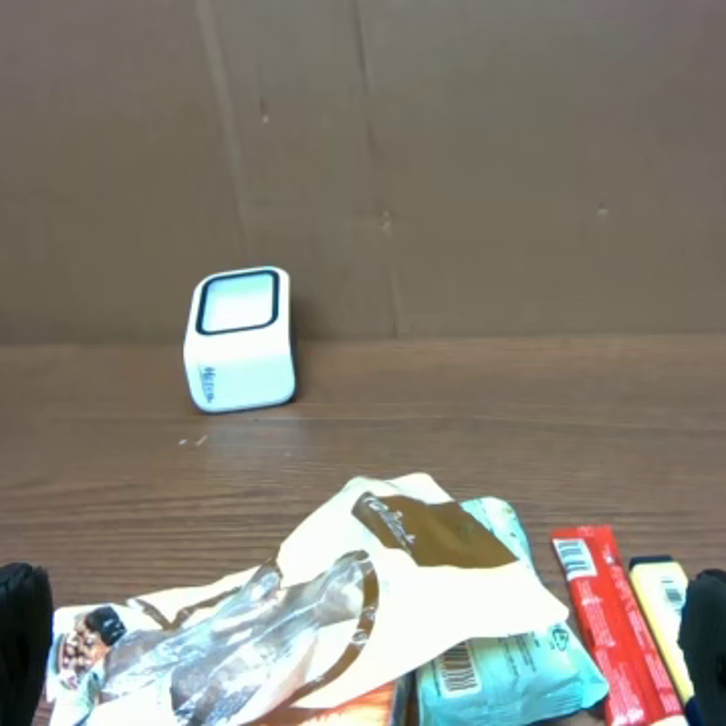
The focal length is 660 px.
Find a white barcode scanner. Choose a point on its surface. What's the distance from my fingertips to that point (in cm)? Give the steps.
Where the fingertips would meet: at (369, 600), depth ≈ 9.5 cm
White barcode scanner: at (240, 370), depth ≈ 54.6 cm
Forward = object depth − fingertip depth = 54.6 − 9.5 = 45.1 cm
Right of the fingertips ≈ -10.8 cm
Down from the fingertips ≈ -2.7 cm
Distance = √(forward² + right² + down²) = √(45.1² + (-10.8)² + (-2.7)²) = 46.5 cm
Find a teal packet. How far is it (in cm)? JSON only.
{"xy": [523, 678], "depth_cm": 26.6}
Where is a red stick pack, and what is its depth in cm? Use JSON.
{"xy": [593, 591], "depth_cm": 31.9}
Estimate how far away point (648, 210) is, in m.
0.548
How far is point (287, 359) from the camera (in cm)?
54.5
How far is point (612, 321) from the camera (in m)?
0.597
